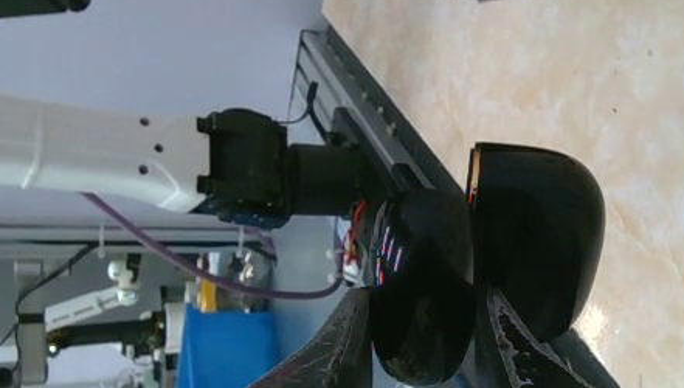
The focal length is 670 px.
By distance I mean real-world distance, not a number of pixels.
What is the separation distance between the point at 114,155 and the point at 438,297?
40.7 centimetres

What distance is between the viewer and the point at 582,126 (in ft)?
1.030

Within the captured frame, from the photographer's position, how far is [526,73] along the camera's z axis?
0.363m

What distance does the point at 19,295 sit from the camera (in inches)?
35.98

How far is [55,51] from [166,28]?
121mm

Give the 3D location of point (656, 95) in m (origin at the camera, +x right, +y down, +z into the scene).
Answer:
(0.132, -0.042, 0.265)

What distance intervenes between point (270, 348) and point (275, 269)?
10.7cm

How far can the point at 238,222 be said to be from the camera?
56.7 centimetres

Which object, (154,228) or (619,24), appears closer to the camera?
(619,24)

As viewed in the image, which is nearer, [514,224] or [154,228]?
[514,224]

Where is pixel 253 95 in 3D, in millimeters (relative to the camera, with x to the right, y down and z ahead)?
(-108, -125, 883)

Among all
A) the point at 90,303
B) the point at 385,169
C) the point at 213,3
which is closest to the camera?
the point at 385,169

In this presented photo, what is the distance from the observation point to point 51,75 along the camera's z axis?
0.812 metres

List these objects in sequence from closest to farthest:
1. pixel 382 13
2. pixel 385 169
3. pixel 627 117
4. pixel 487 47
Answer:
pixel 627 117
pixel 487 47
pixel 385 169
pixel 382 13

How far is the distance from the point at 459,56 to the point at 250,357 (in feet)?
1.873

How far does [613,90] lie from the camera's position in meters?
0.293

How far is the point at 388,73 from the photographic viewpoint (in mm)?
569

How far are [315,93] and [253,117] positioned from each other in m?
0.235

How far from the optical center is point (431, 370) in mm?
130

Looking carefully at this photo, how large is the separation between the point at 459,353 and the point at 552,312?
2.4cm

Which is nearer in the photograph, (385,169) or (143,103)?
(385,169)

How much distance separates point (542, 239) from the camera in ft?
0.440

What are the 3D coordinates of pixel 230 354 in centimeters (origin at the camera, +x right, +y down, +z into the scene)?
(-13.8, 20.5, 88.2)
